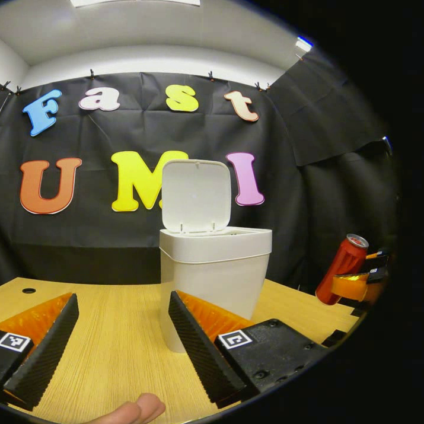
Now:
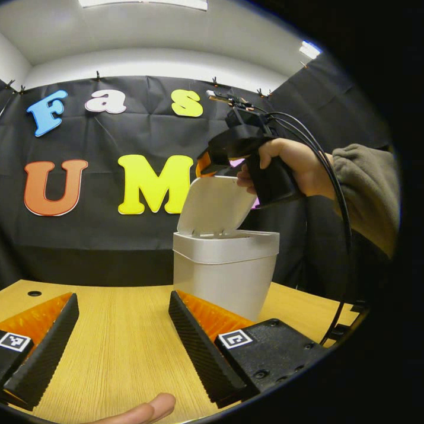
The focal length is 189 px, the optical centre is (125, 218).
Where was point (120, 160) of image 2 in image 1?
[114, 157]
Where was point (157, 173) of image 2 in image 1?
[151, 169]
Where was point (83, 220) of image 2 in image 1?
[78, 218]
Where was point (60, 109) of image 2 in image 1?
[54, 108]
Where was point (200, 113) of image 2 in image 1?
[196, 108]
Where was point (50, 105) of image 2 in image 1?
[44, 104]
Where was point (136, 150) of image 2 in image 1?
[129, 146]
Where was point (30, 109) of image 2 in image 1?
[26, 109]
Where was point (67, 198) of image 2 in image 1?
[62, 196]
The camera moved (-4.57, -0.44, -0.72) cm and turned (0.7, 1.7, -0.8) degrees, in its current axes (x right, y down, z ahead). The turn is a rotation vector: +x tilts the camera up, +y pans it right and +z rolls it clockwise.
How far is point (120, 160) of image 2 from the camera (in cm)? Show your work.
In image 1: (114, 157)
Lens distortion: too large to triangulate
Depth ≈ 77.9 cm
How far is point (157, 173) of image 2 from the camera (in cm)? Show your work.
In image 1: (151, 169)
Lens distortion: too large to triangulate
Depth ≈ 79.1 cm
